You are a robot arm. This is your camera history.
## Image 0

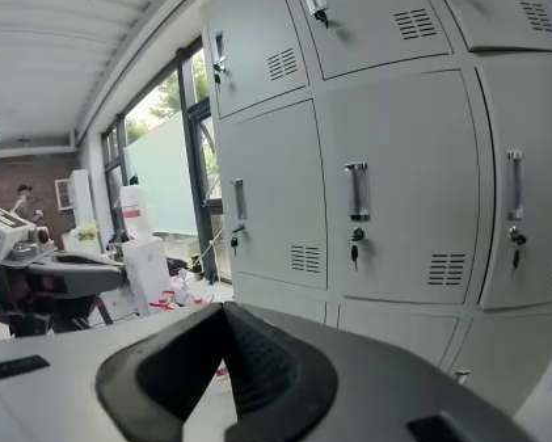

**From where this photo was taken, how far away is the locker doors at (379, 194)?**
0.371 meters

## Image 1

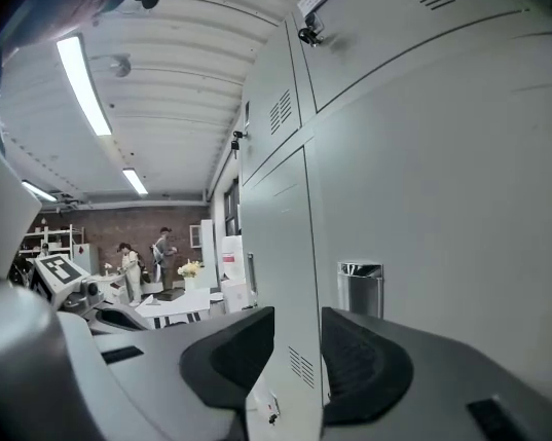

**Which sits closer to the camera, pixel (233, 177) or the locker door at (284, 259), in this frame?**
The locker door at (284, 259)

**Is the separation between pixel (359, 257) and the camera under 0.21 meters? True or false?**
True

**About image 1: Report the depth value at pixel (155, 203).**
3.676 meters

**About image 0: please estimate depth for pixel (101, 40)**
1.011 meters

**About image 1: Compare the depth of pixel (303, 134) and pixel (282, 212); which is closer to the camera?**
Pixel (303, 134)

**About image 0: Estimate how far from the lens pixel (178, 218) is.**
1.916 meters

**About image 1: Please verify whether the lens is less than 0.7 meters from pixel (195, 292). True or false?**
False

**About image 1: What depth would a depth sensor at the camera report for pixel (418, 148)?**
0.080 meters

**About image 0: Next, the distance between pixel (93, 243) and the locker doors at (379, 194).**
1.671 meters

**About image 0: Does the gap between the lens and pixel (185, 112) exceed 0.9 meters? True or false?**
True

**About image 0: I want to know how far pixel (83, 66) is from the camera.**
1.197 meters

